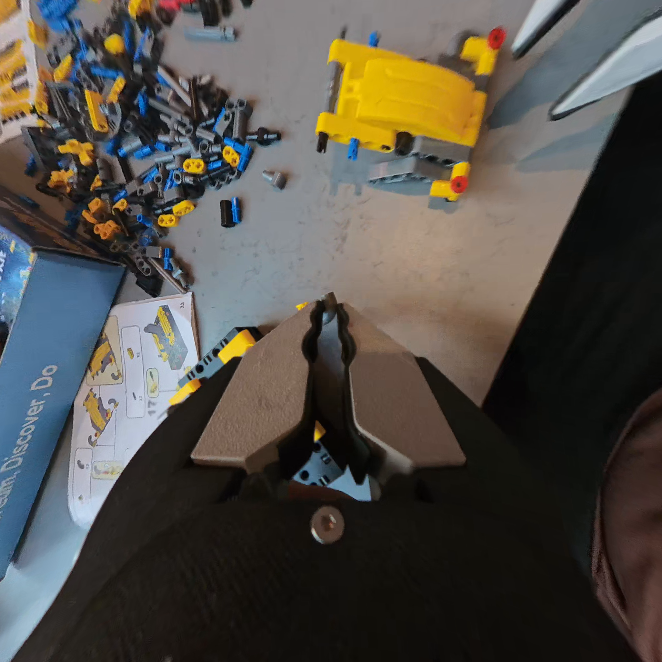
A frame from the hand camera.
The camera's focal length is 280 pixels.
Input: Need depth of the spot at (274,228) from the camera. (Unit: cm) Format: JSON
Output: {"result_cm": 18.4}
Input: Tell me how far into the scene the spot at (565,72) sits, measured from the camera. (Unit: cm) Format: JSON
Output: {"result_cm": 13.9}
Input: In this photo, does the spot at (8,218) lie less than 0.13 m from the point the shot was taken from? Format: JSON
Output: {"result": false}
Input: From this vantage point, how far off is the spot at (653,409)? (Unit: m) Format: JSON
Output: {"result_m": 0.192}
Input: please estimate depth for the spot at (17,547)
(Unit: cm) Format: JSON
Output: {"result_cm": 25.9}
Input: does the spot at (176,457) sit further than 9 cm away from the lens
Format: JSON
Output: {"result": false}
